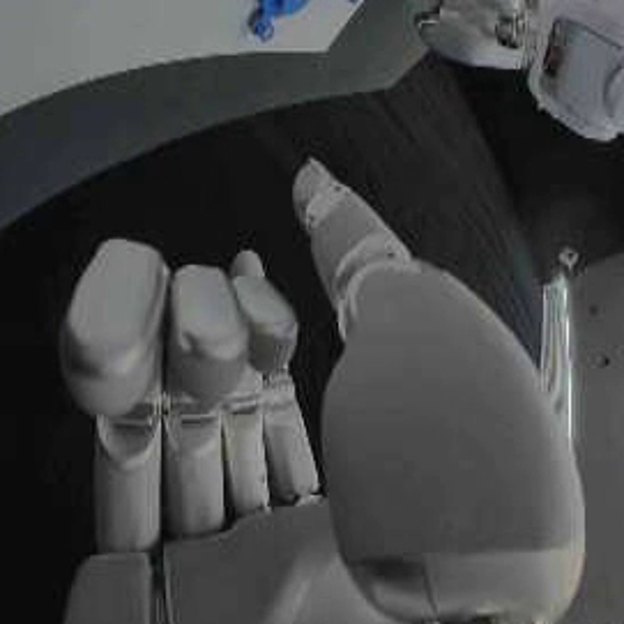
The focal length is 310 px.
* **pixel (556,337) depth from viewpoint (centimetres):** 199
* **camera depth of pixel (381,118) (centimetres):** 129
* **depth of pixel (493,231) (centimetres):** 185
